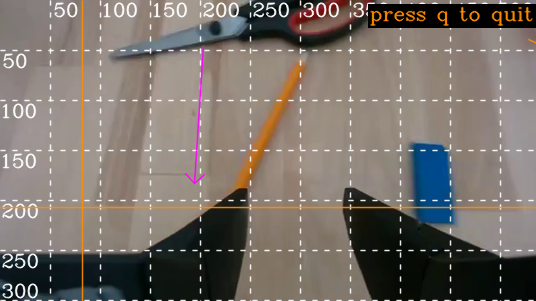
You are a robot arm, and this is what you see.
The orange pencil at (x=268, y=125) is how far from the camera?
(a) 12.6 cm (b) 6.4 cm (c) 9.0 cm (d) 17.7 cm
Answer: (d)
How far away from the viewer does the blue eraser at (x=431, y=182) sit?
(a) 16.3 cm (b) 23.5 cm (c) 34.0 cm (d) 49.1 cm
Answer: (a)
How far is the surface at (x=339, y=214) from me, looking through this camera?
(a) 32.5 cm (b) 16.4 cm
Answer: (b)
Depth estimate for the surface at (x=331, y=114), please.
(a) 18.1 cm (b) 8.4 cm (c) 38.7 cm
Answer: (a)
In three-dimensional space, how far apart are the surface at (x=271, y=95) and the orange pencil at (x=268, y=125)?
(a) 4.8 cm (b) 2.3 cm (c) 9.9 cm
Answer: (b)
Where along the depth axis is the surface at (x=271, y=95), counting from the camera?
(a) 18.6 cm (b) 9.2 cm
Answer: (a)
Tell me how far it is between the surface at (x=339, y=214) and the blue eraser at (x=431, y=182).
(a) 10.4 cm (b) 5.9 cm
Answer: (b)
